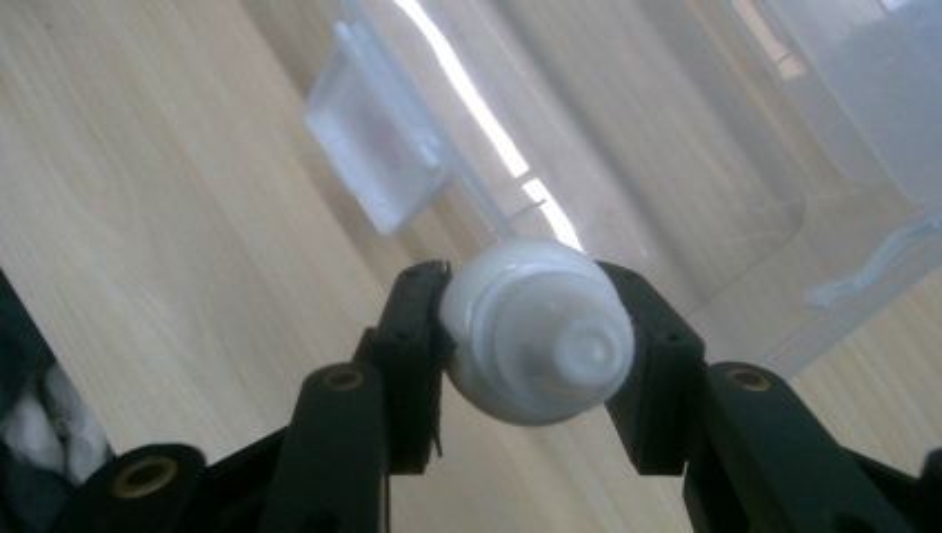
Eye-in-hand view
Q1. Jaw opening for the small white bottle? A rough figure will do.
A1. 0.03 meters

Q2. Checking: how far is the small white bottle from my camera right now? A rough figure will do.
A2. 0.07 meters

